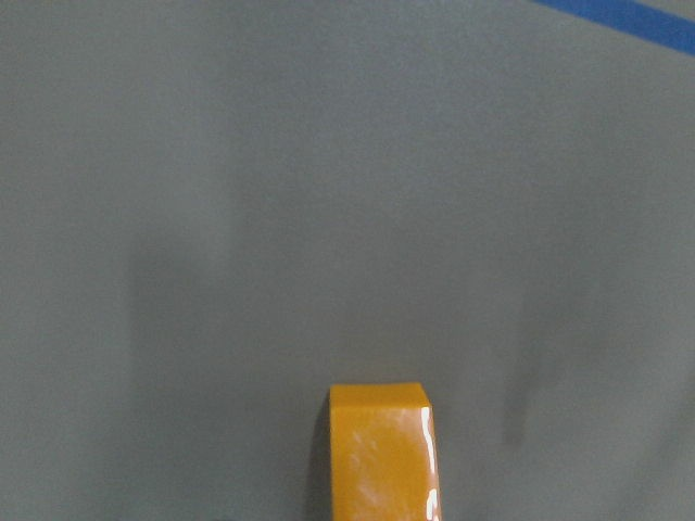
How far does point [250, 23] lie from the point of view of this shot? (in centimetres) 15.7
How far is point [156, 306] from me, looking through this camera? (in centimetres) 16.6
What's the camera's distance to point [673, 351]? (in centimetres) 17.7
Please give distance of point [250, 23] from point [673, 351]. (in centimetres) 18.1
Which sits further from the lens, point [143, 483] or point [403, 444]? point [143, 483]
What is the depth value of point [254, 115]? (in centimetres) 16.0
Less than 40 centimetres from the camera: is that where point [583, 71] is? Yes
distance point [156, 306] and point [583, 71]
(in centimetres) 16.0
